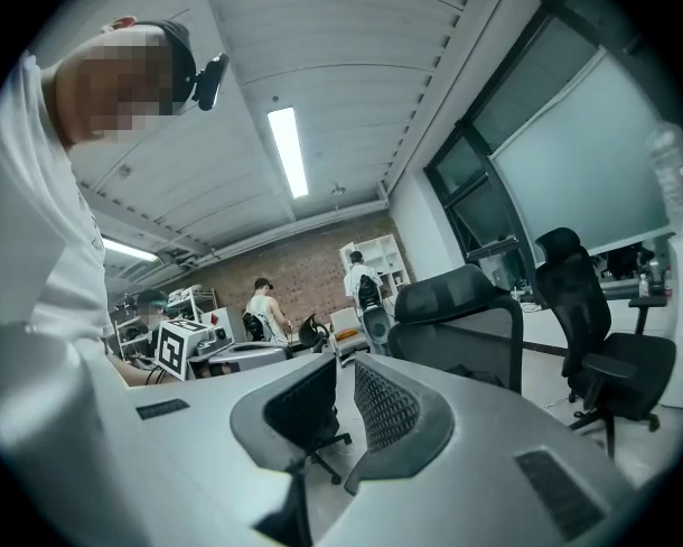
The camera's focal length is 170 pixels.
At which pixel can you see a chair, and how far away, in feet? If it isn't there, say 'missing'.
[459, 320], 1.7 ft
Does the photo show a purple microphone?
no
Guess how far the spot at [389, 192] is from the lens. In feet, please. Leave out the unit.
9.7
